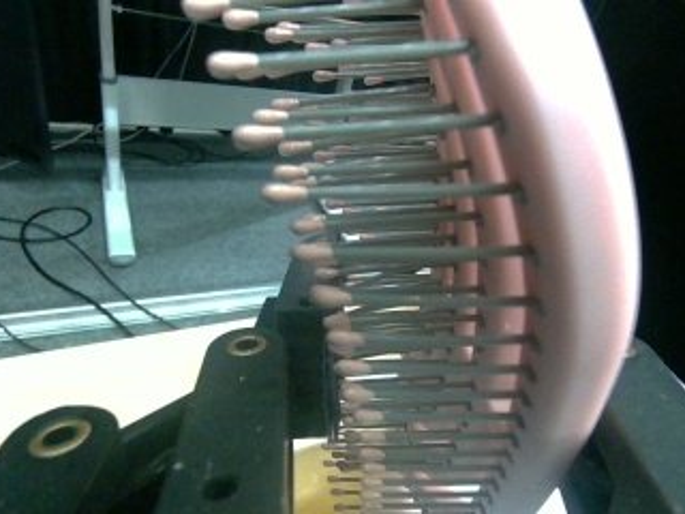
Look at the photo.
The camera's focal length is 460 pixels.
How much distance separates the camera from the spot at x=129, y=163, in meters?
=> 1.704 meters.
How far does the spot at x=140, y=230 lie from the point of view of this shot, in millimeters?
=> 1433 millimeters.
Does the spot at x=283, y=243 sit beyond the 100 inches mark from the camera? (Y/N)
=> N.
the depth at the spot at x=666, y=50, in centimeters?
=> 115.2 centimeters.
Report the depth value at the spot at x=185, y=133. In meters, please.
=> 1.996 meters.
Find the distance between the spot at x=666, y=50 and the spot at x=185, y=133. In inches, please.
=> 67.8 inches.
